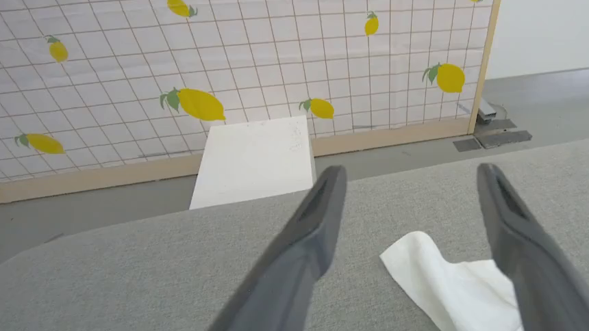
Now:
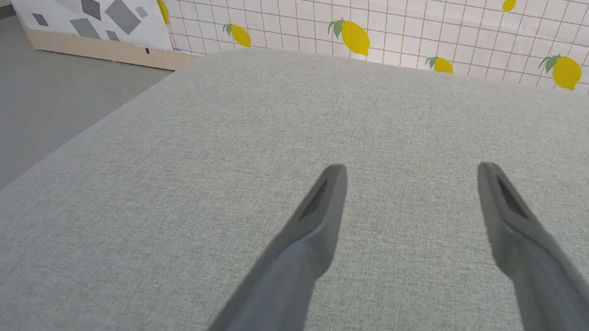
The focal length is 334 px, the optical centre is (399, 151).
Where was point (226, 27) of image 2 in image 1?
[19, 139]
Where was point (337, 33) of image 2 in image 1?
[175, 105]
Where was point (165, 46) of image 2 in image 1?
out of view
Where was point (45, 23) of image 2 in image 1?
out of view
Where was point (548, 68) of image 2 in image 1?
[431, 79]
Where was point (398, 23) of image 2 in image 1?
[249, 76]
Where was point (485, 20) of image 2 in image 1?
[351, 49]
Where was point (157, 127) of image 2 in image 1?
out of view
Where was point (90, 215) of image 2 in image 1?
out of view
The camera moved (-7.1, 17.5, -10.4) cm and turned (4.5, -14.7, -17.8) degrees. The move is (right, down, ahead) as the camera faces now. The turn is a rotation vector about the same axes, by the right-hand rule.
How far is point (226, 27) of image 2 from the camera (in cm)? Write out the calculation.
Same point in image 1: (19, 139)
Lens distortion: too large to triangulate
Depth ~ 94.5 cm
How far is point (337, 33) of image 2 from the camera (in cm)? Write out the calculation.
Same point in image 1: (175, 105)
Lens distortion: small
Corrected for the turn = (175, 105) rotated by (-4.5, 14.7, 17.8) degrees = (301, 89)
Disparity in y = 89 - 33 = 56 px
Pixels from centre = 89 - 151 = -62 px
Depth = (focal length * move down - pixels from centre * move ahead) / disparity = (334 * 17.5 - (-62) * (-10.4)) / 56 = (5845 - 644.8) / 56 = 5200.2 / 56 = 92.9 cm
